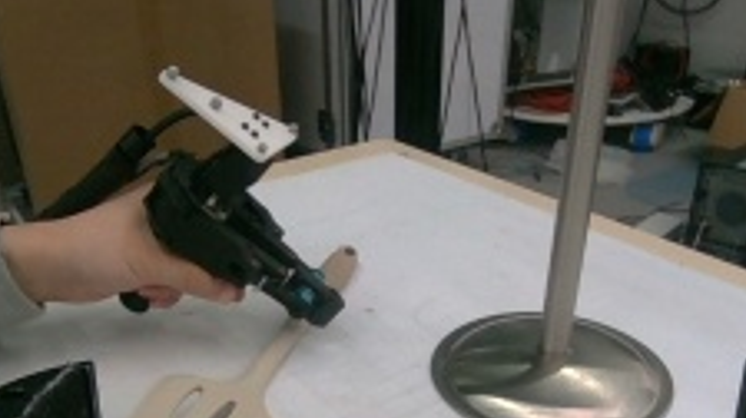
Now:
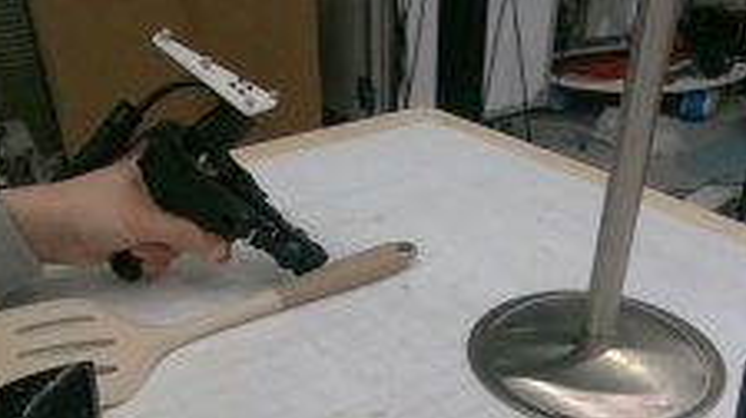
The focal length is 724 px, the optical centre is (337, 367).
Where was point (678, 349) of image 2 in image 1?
[628, 366]
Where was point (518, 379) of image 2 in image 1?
[479, 396]
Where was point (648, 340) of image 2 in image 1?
[600, 357]
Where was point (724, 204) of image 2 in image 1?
[672, 230]
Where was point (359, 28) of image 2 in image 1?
[319, 63]
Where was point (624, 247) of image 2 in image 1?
[575, 269]
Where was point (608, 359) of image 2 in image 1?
[563, 376]
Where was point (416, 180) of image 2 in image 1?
[377, 209]
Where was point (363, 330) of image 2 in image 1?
[330, 352]
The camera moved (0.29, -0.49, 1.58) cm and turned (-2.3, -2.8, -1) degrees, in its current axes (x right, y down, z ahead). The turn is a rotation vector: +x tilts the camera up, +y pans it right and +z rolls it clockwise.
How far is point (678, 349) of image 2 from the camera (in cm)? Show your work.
Same point in image 1: (628, 366)
Lens distortion: small
With the camera's turn undone = (628, 366) rotated by (2.3, 2.8, 1) degrees = (670, 342)
Parallax in x = 670 - 678 = -8 px, too small to triangulate
Depth ≈ 42.4 cm
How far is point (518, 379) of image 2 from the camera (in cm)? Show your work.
Same point in image 1: (479, 396)
Lens distortion: small
With the camera's turn undone = (479, 396) rotated by (2.3, 2.8, 1) degrees = (516, 370)
Parallax in y = 370 - 379 = -9 px, too small to triangulate
Depth ≈ 40.9 cm
